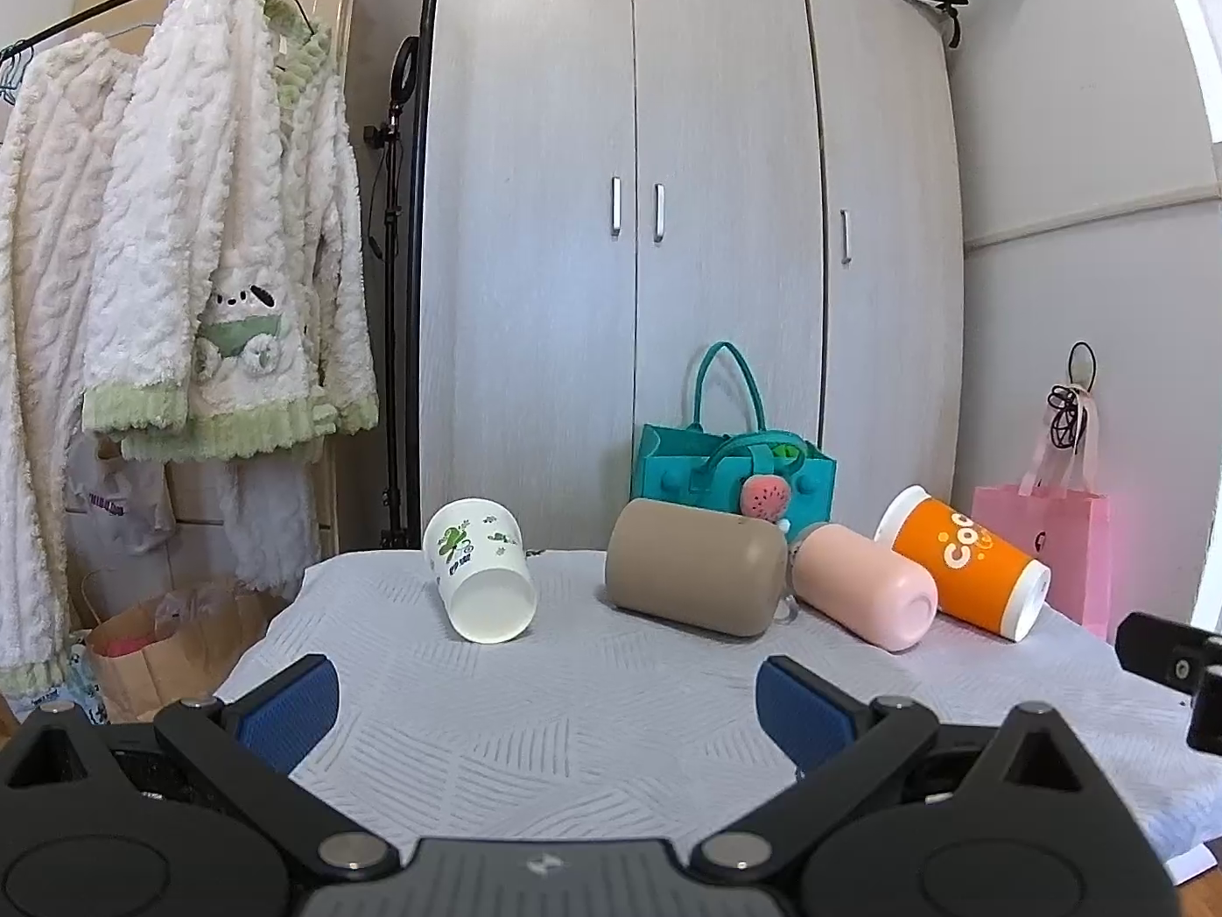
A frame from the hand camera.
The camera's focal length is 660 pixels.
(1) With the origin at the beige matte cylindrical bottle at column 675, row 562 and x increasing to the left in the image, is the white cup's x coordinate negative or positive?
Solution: positive
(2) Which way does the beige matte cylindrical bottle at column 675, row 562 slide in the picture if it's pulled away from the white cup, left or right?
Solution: right
